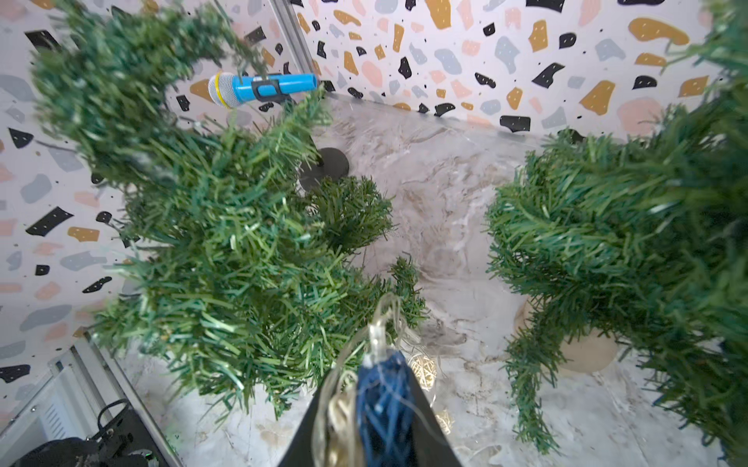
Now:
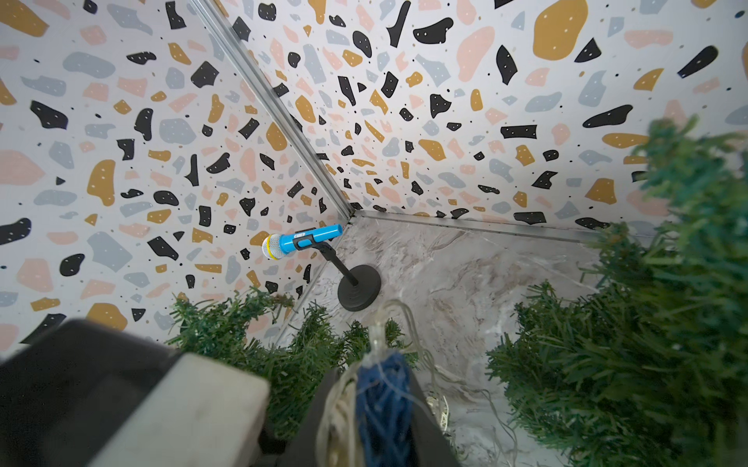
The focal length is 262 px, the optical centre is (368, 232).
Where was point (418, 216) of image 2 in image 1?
[398, 109]
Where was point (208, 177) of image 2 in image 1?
out of view
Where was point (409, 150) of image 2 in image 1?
[409, 6]
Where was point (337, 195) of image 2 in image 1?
[306, 64]
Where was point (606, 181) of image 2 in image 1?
[608, 85]
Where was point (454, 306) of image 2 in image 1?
[424, 197]
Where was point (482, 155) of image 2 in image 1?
[492, 29]
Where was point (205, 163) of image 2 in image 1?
out of view
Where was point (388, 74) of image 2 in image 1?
out of view
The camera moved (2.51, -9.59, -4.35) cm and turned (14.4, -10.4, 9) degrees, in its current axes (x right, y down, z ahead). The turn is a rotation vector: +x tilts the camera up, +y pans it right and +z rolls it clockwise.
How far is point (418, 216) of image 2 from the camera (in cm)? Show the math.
In image 1: (398, 109)
Lens distortion: small, but non-square pixels can throw off triangulation
Depth by eye: about 70.5 cm
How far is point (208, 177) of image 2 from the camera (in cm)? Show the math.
In image 1: out of view, so can't triangulate
Depth by eye: about 58.7 cm
